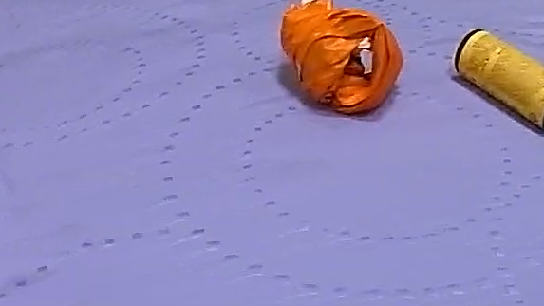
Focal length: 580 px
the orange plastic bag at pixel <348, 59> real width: 0.053 m.
